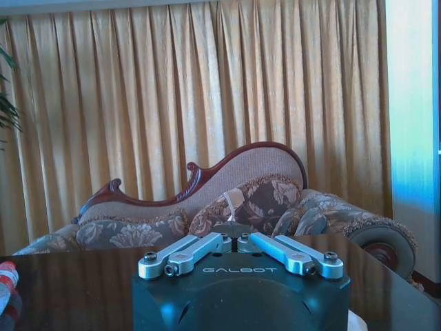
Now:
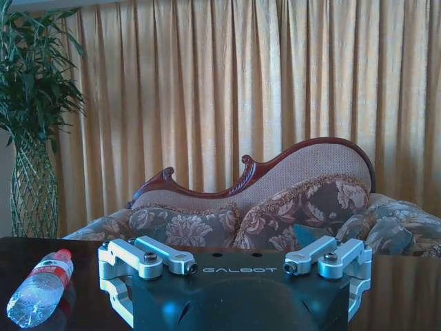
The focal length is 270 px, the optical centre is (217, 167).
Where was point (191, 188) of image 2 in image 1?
[140, 198]
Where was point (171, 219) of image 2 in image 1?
[120, 230]
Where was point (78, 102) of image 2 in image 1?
[11, 117]
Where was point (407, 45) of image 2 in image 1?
[325, 59]
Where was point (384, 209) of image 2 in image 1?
[312, 202]
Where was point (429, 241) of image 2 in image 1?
[341, 223]
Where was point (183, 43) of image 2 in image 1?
[124, 56]
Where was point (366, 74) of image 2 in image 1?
[294, 85]
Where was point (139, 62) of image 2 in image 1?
[79, 74]
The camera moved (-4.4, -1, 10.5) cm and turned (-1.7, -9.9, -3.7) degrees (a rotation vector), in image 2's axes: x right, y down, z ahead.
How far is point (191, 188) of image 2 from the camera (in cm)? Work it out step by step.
In image 1: (140, 198)
Lens distortion: small
Without the rotation = (140, 198) rotated by (1.7, 9.9, 3.7) degrees = (187, 186)
Shift in x = 187 - 191 = -4 px, too small to triangulate
Depth ~ 246.4 cm
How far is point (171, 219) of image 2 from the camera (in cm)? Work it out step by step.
In image 1: (120, 230)
Lens distortion: small
Without the rotation = (120, 230) rotated by (1.7, 9.9, 3.7) degrees = (167, 214)
Shift in y = 214 - 219 = -5 px, too small to triangulate
Depth ~ 166.3 cm
